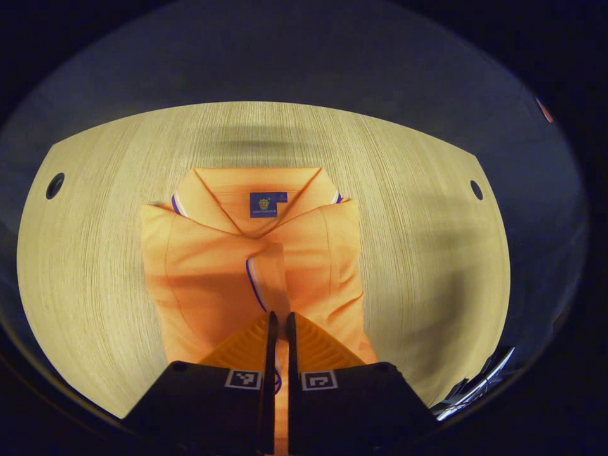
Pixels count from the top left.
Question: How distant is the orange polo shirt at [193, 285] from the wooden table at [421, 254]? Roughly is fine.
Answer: 27 cm

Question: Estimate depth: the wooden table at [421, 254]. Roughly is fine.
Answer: 24 cm

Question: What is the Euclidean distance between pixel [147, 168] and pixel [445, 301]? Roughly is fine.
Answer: 46 cm

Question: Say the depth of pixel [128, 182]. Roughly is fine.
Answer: 18 cm

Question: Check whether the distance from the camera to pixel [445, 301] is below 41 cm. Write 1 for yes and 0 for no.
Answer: 1

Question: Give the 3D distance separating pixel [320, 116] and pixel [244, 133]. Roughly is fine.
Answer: 13 cm

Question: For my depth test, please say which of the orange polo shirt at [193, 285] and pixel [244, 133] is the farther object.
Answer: pixel [244, 133]

